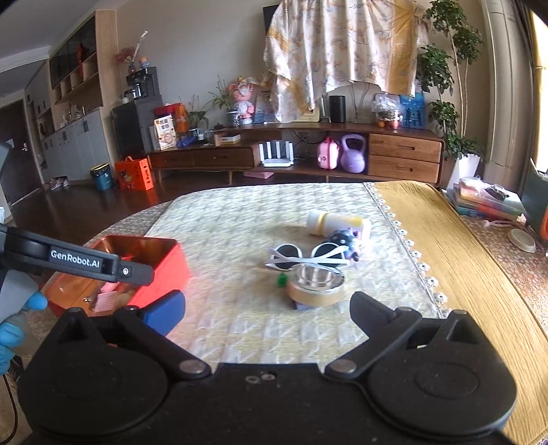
### Compute the depth of the tape roll near <313, 296> in camera coordinates. Reply in plain English.
The tape roll near <313, 296> sits about 0.3 m away.

### camera to pixel <206, 123> distance pls
Reply in plain English.
About 2.2 m from the camera.

### So how far away from us is pixel <413, 61> in this picture? Reply in plain English.
The depth is 1.2 m.

### Compute the depth of pixel <58, 236> in camera coordinates. Reply in plain English.
1.7 m, roughly.

### Relative to the camera, is pixel <466, 112> farther off than pixel <89, 159>?
no

